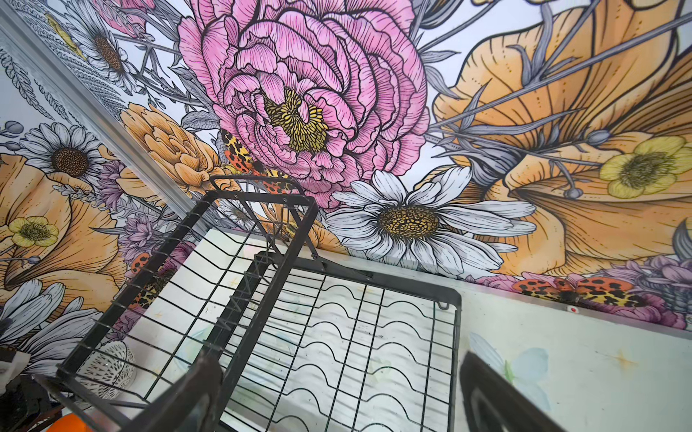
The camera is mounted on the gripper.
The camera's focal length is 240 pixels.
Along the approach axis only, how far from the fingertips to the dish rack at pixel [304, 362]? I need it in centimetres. Approximately 21.5cm.
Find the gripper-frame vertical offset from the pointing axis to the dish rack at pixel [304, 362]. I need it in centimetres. Down 29.1cm.
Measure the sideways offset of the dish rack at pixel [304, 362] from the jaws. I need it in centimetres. Left 5.7cm.
